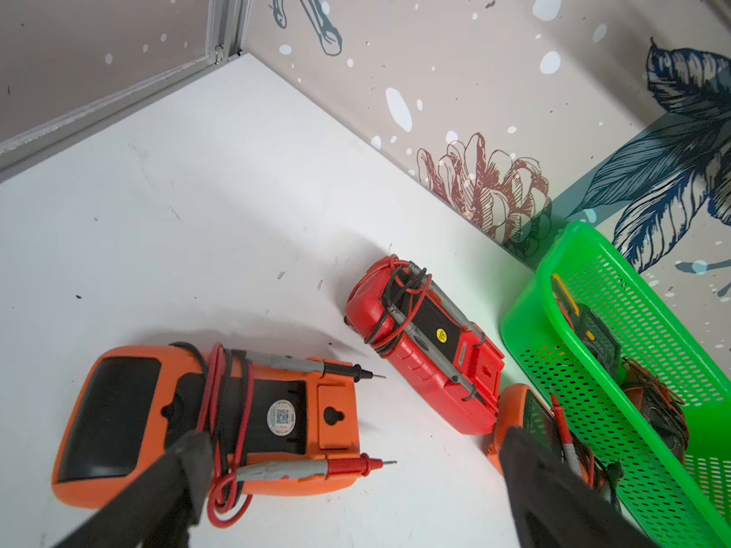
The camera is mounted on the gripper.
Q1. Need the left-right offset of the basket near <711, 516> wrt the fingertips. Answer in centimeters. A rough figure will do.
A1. Right by 32 cm

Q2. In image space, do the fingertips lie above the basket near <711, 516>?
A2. Yes

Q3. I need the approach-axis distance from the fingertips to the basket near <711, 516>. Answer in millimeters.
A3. Roughly 88 mm

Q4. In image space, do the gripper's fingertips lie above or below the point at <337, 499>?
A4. Above

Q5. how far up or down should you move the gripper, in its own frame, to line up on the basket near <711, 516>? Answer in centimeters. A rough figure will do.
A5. Down by 22 cm

